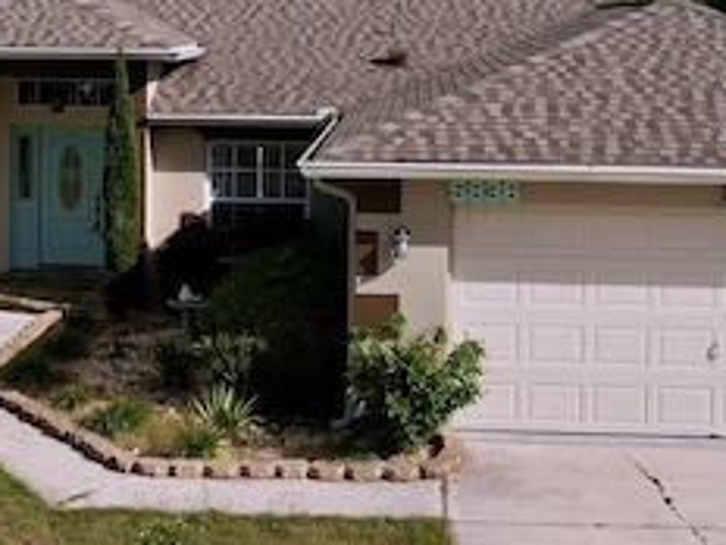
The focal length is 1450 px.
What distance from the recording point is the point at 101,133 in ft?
64.5

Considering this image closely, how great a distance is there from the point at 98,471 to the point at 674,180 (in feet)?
17.3

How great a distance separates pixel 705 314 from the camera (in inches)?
495

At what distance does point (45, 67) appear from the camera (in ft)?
58.4

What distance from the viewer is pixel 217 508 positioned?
35.3 ft

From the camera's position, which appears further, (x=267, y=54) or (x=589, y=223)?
(x=267, y=54)

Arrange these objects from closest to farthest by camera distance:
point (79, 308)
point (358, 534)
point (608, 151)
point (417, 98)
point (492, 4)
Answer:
point (358, 534), point (608, 151), point (417, 98), point (79, 308), point (492, 4)

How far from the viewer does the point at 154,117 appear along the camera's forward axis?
18.0m

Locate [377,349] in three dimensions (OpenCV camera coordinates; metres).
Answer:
(0.11, 0.61, 11.81)

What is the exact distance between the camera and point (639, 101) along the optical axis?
13221 millimetres

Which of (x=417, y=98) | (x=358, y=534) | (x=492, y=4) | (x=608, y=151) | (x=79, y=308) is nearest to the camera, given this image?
(x=358, y=534)

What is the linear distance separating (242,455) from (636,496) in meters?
3.21

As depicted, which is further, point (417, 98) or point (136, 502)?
point (417, 98)

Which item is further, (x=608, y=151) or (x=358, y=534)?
(x=608, y=151)

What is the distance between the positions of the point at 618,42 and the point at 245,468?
610 cm

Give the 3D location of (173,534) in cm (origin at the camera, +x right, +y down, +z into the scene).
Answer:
(-130, 179, 1010)

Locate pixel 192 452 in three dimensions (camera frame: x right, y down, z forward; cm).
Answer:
(-139, 146, 1193)

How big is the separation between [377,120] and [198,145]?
17.3 feet

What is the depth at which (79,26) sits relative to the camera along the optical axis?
1799 centimetres

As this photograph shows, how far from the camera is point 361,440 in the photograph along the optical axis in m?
12.1

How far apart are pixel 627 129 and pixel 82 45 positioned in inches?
299

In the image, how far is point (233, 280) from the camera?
47.0 ft

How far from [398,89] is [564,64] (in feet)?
9.46
